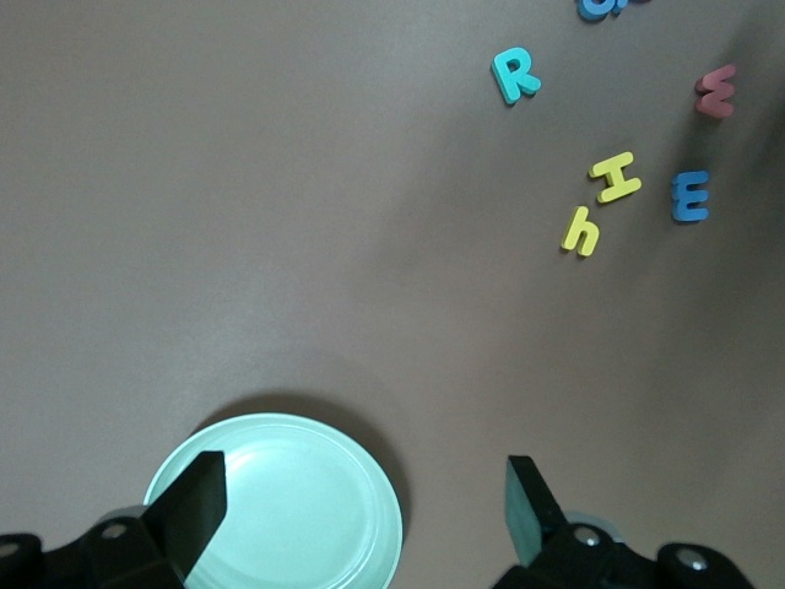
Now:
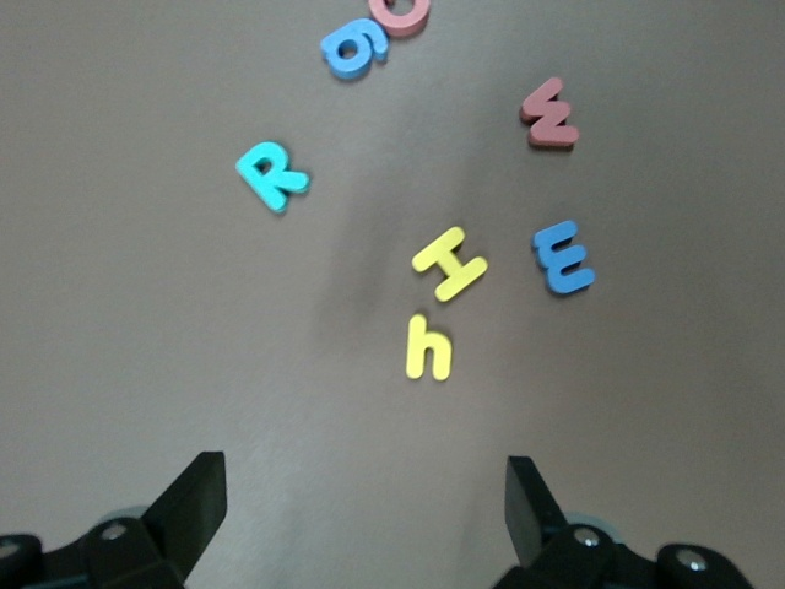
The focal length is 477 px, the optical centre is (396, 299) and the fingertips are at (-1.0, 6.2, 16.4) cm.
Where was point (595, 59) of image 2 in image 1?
[763, 60]
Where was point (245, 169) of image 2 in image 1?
[500, 64]
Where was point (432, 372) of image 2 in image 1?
[581, 248]
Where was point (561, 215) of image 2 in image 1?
[700, 166]
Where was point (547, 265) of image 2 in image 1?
[679, 198]
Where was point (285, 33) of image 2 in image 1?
out of view
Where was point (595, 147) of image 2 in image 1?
[739, 125]
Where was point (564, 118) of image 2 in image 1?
[727, 97]
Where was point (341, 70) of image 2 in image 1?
[588, 11]
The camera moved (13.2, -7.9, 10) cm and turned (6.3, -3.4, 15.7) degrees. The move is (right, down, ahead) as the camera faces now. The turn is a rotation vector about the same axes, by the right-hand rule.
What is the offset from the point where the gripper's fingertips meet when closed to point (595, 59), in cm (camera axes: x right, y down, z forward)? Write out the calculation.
Same point in image 1: (763, 60)
Lens distortion: small
Corrected for the turn = (763, 60) rotated by (-6.3, 3.4, -15.7) degrees = (715, 23)
Disparity in x = 715 − 595 = 120 px
Pixels from centre = 715 − 396 = 319 px
Depth = (focal length × move right − pixels from centre × move ahead) / disparity = (477 × 13.2 − 319 × 10) / 120 = (6296.4 − 3190) / 120 = 3106.4 / 120 = 25.9 cm
Right of the camera ≈ 10.9 cm
Down from the camera ≈ -13.2 cm
Offset = (right, down, depth) − fingertips = (10.9, -13.2, 25.9) − (-1.0, 6.2, 16.4) = (11.9, -19.4, 9.5) cm
Between the fingers? no
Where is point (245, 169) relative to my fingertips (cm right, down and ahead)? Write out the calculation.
Same point in image 1: (500, 64)
Lens distortion: small
Corrected for the turn = (500, 64) rotated by (-6.3, 3.4, -15.7) degrees = (466, 101)
Disparity in x = 466 − 245 = 221 px
Pixels from centre = 466 − 396 = 70 px
Depth = (focal length × move right − pixels from centre × move ahead) / disparity = (477 × 13.2 − 70 × 10) / 221 = (6296.4 − 700) / 221 = 5596.4 / 221 = 25.3 cm
Right of the camera = (x − centre x) × depth / focal length = (245 − 396) × 25.3 / 477 = -8.0 cm
Down from the camera = (y − centre y) × depth / focal length = (169 − 299) × 25.3 / 477 = -6.9 cm
Offset = (right, down, depth) − fingertips = (-8.0, -6.9, 25.3) − (-1.0, 6.2, 16.4) = (-7.0, -13.1, 8.9) cm
Between the fingers? no
